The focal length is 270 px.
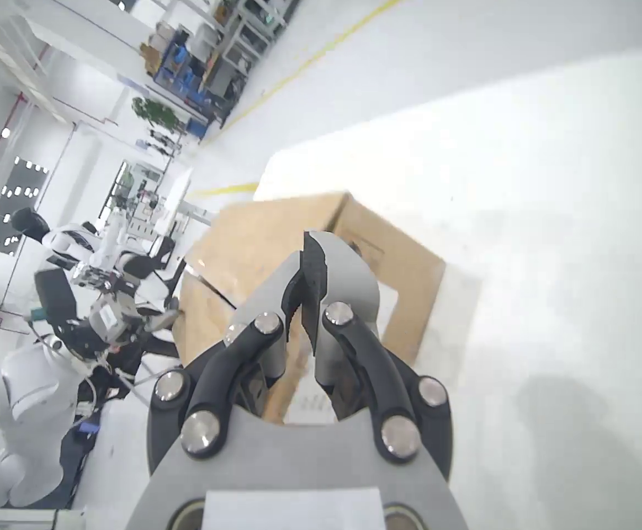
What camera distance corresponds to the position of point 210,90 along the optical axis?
4634 millimetres

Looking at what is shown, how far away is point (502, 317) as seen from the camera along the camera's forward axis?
0.24 m

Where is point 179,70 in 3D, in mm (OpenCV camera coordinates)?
(-2797, -3806, 4702)

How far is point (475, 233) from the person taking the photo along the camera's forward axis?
0.916 ft

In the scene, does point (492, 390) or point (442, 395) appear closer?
point (442, 395)

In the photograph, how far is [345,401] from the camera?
0.08 metres

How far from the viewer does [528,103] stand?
270 millimetres

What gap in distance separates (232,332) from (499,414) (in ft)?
0.80

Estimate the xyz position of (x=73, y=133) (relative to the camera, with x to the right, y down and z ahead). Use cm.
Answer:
(-556.8, -294.7, 520.4)

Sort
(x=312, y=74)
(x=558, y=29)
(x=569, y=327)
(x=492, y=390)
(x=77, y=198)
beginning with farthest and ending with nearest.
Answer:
(x=77, y=198) → (x=312, y=74) → (x=558, y=29) → (x=492, y=390) → (x=569, y=327)

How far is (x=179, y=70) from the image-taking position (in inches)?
185.63

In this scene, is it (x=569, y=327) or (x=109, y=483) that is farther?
(x=109, y=483)

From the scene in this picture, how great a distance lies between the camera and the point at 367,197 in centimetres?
42.5

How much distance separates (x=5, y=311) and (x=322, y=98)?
278.02 inches

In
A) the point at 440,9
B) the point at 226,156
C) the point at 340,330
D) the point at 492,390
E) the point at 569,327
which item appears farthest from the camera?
the point at 226,156

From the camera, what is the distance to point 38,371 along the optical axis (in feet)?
1.07

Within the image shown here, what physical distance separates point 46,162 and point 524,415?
820.1cm

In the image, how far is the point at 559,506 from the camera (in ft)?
0.57

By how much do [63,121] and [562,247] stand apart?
839.9cm

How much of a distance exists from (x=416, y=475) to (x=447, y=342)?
0.785ft

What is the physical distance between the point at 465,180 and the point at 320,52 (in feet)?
9.48

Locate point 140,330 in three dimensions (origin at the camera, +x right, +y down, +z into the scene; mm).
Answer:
(-272, 100, 376)

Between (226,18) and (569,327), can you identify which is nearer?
(569,327)
